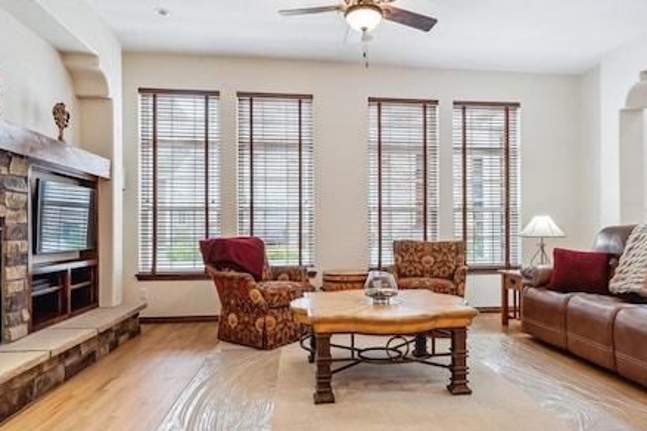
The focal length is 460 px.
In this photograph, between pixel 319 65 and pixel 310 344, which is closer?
pixel 310 344

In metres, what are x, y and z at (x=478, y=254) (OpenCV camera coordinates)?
(1.94, 0.49, 5.56)

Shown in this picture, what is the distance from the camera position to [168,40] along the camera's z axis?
493 cm

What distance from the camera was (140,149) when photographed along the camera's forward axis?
17.5 feet

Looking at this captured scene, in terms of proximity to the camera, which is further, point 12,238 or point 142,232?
point 142,232

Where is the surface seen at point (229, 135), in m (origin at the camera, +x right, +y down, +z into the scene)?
(-1.06, -0.91, 5.34)

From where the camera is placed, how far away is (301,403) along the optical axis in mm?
2684

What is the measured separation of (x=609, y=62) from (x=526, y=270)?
265 centimetres

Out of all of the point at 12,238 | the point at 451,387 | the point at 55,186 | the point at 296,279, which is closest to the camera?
the point at 451,387

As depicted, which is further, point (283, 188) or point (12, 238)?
point (283, 188)

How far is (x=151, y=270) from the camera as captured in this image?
525 cm

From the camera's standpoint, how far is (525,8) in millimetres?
3970

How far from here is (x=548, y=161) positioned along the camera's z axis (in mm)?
5594

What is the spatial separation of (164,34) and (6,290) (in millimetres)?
2818

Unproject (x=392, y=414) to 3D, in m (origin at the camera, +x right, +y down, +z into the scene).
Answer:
(0.39, 1.11, 2.49)

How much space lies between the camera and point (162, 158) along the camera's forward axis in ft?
17.5

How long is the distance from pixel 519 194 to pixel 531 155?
1.65 feet

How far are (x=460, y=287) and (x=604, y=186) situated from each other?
2176 millimetres

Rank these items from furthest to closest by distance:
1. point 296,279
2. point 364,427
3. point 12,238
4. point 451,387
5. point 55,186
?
point 296,279 > point 55,186 > point 12,238 > point 451,387 > point 364,427

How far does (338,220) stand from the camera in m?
5.37

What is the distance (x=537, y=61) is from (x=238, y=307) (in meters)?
4.31

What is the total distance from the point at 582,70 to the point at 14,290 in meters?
6.18

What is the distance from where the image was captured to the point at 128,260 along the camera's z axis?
5.23 m
